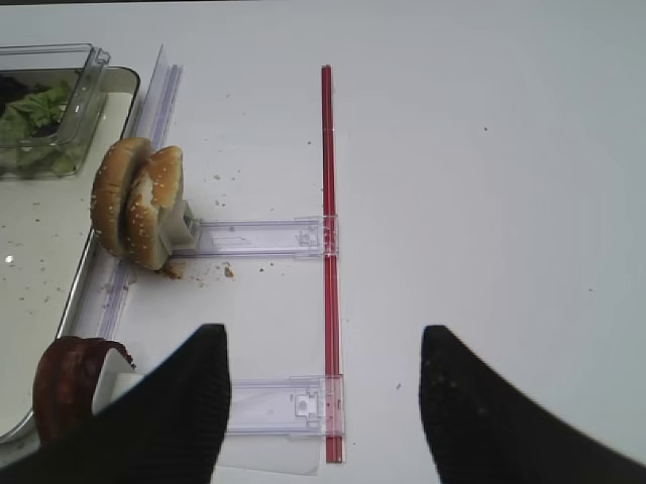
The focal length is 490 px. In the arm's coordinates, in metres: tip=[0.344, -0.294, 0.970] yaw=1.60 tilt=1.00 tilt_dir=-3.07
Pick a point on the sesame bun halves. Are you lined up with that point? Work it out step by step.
Sesame bun halves: at (136, 201)
Going straight down, the gripper lands at: (344, 476)
Offset right in the picture ≈ -0.128 m
Offset up in the picture ≈ 0.148 m
Picture right, in the arm's axes = (cos(yaw), sin(yaw)) = (cos(1.60), sin(1.60)) = (-0.029, 1.000)
Picture up, in the arm's axes = (-sin(yaw), cos(yaw)) = (-1.000, -0.029)
Move = offset right * picture right + offset up * picture up = -0.128 * (-0.029, 1.000) + 0.148 * (-1.000, -0.029) = (-0.144, -0.132) m
Goal = tip + move = (0.344, -0.294) + (-0.144, -0.132) = (0.200, -0.426) m
Length of the move = sqrt((-0.144)^2 + (-0.132)^2) = 0.195 m
Lined up (within 0.02 m)? 0.195 >= 0.02, so no
